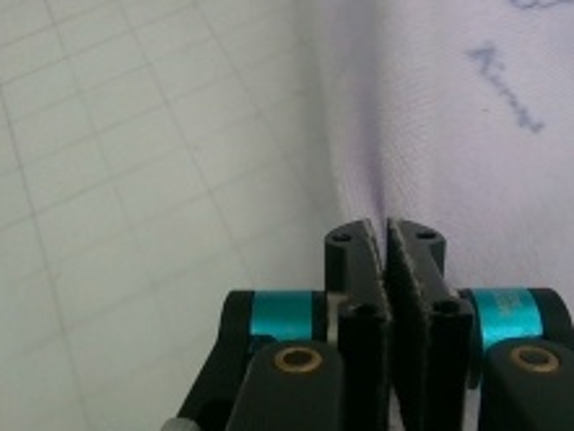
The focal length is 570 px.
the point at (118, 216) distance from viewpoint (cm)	16.2
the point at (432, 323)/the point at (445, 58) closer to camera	point at (432, 323)
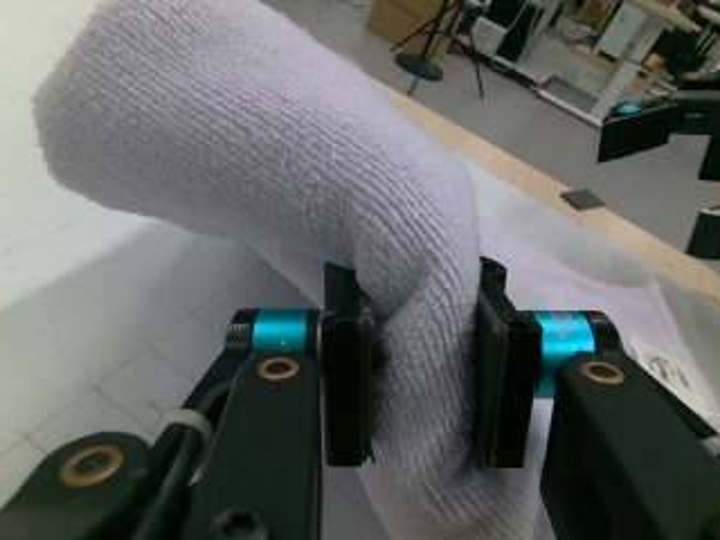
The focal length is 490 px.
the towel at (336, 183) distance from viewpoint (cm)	8.4
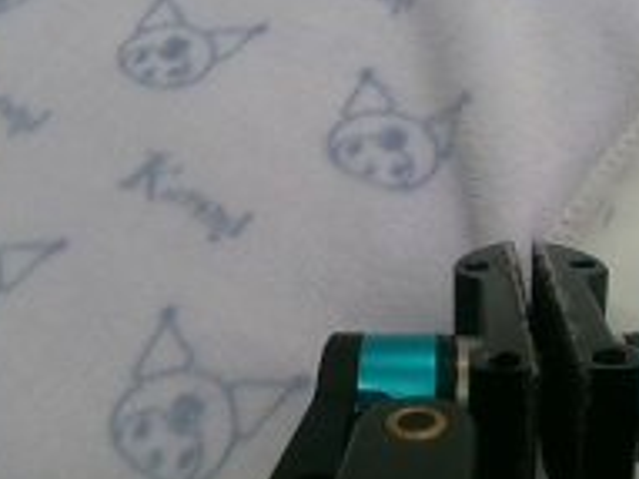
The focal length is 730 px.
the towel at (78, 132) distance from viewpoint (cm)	14.9
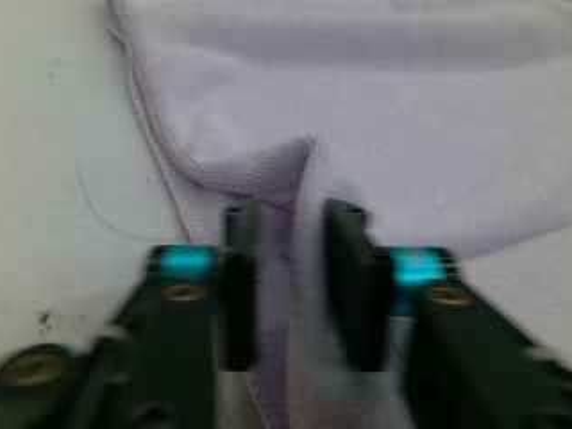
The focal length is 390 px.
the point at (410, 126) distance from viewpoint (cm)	19.6
